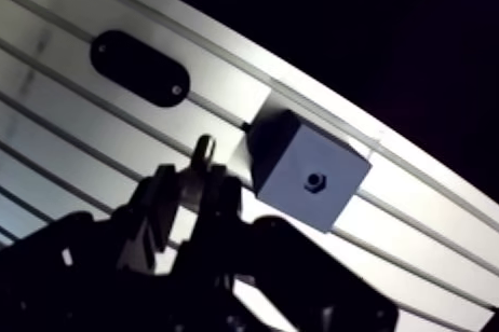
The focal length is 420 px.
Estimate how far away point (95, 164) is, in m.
0.40
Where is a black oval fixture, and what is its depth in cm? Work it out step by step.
Location: (129, 61)
Edges: (128, 88), (152, 47)
Span in the image = sqrt((152 - 128)^2 + (88 - 47)^2) = 48 px
Real span: about 4.4 cm
Depth = focal length * real span / span in the image = 420 * 4.4 / 48 = 38.5 cm
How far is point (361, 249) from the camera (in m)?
0.45
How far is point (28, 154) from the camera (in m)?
0.39
